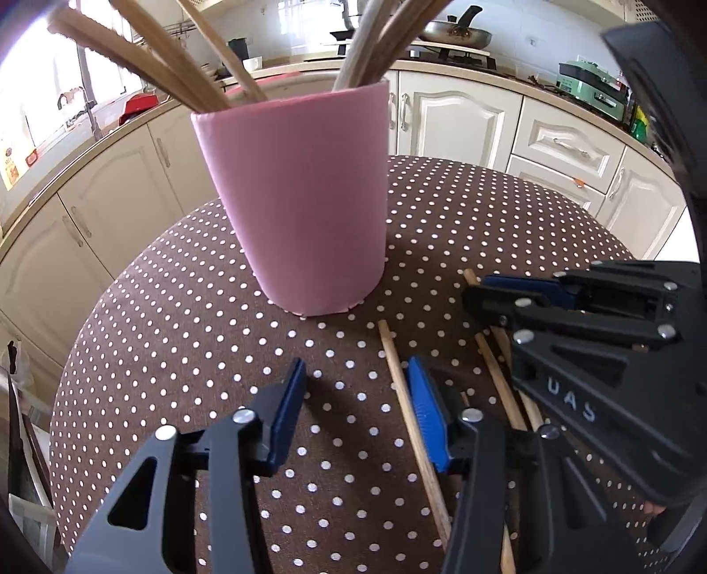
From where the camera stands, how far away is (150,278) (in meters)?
0.177

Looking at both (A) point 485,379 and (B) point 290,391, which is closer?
(B) point 290,391

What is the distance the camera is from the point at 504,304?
11.8 centimetres

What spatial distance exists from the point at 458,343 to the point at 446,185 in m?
0.161

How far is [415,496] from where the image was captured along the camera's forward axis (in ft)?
0.307

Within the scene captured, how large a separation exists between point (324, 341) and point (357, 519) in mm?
93

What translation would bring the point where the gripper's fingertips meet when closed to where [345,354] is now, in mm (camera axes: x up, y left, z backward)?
(5, 5, -7)

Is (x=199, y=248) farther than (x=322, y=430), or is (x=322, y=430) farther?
(x=199, y=248)

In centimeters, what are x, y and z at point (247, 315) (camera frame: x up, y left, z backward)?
(-1.2, 6.4, -15.2)

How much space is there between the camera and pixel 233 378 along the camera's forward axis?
130 mm

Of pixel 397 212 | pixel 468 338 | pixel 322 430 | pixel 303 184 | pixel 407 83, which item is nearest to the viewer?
pixel 303 184

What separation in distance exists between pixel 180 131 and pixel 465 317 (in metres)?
1.159

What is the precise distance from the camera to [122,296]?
0.167m

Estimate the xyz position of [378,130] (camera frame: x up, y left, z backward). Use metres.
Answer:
(0.060, -0.008, -0.086)

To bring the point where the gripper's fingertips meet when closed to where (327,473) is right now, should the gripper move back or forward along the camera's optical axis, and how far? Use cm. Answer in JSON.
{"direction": "back", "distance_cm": 2.9}

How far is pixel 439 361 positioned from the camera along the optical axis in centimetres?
13.2

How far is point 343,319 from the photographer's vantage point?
15.0 centimetres

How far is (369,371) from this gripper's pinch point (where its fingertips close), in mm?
8

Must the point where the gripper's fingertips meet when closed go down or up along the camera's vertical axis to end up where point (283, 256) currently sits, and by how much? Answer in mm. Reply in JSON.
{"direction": "up", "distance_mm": 52}

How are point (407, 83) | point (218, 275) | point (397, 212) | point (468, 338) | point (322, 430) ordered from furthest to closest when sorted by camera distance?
point (407, 83) > point (397, 212) > point (218, 275) > point (468, 338) > point (322, 430)

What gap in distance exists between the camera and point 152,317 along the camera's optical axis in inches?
6.06

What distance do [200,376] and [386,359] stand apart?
0.104 meters

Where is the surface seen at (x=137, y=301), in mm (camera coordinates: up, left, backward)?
(-4, 171, -163)

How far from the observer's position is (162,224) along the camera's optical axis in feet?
2.844

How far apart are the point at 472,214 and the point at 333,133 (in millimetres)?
165

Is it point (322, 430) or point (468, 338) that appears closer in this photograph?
point (322, 430)

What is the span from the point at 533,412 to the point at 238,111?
172 millimetres
